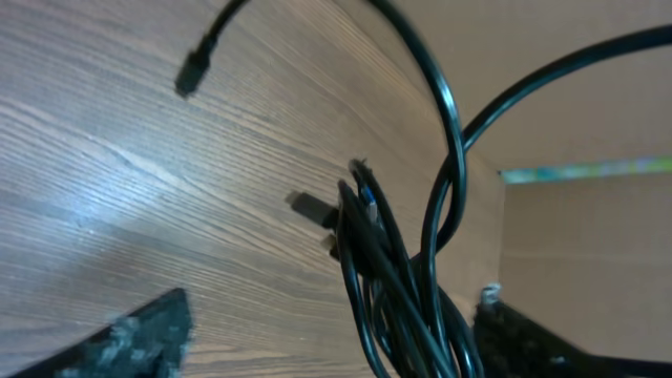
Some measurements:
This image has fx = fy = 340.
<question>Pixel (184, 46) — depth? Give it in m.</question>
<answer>~0.39 m</answer>
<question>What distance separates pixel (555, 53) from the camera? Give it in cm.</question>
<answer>~56 cm</answer>
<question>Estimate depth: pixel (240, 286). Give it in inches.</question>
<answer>~16 in</answer>
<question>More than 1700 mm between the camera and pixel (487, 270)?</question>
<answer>no</answer>
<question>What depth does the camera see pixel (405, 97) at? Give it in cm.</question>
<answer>~69 cm</answer>
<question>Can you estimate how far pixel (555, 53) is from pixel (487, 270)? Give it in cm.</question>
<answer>~54 cm</answer>
